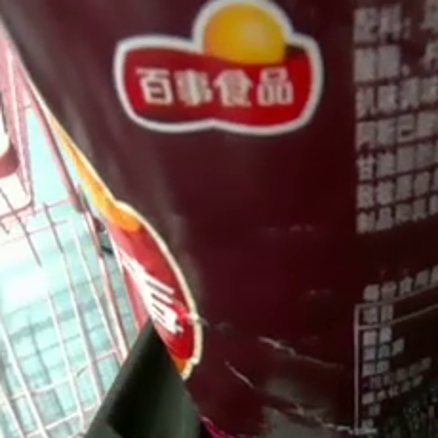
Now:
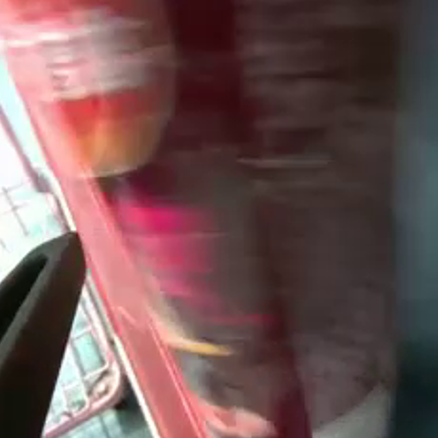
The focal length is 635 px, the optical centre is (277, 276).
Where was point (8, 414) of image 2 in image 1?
on the gripper
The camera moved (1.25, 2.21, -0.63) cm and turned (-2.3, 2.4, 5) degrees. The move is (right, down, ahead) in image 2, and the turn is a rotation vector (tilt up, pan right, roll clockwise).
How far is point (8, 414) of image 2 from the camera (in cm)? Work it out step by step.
In image 1: it moves with the camera, so can't triangulate
Depth by eye ≈ 9.1 cm
